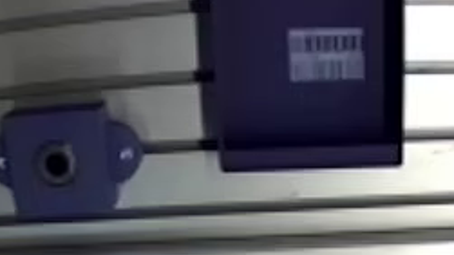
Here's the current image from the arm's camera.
> Can the hand, opened 2 centimeters, get around the small white label? True or false?
False
> Compute the real length of the small white label. Give it in cm.
5.0 centimeters
